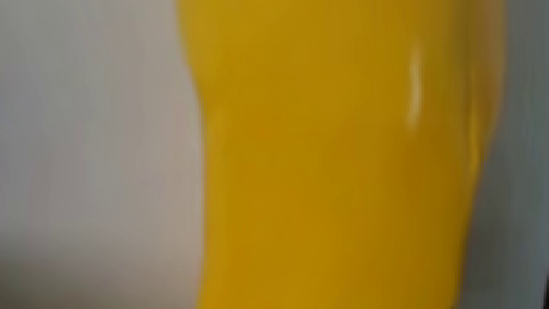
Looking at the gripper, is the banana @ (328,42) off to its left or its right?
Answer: Right
